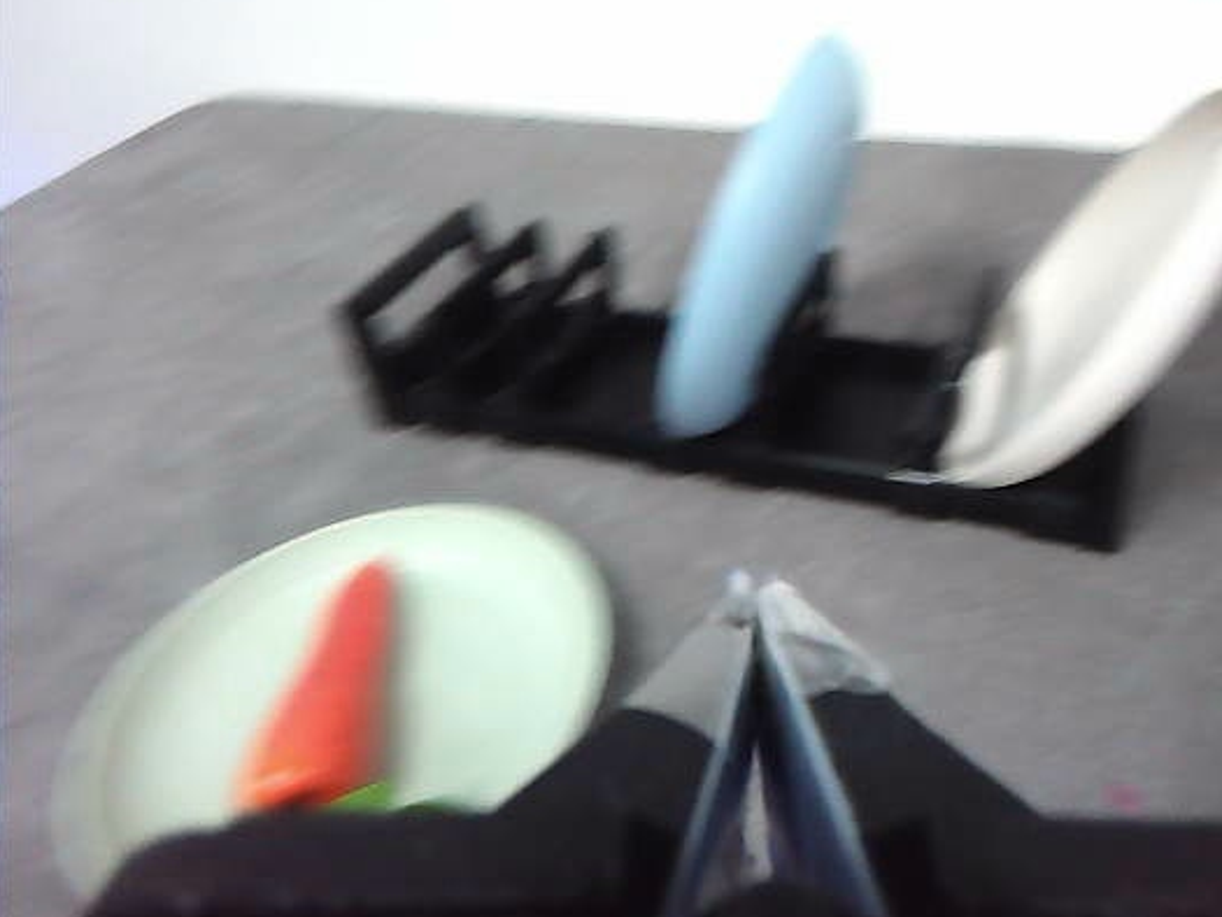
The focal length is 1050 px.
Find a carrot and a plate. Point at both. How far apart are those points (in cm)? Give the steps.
Carrot: at (317, 748), depth ≈ 37.7 cm
Plate: at (499, 599), depth ≈ 46.8 cm
Offset across the image ≈ 5.6 cm
Depth offset = 46.8 − 37.7 = 9.1 cm
Distance = √(offset across the image² + depth offset²) = √(5.6² + 9.1²) = 10.7 cm
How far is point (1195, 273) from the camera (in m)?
0.365
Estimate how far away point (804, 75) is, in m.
0.410
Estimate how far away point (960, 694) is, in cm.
41.3
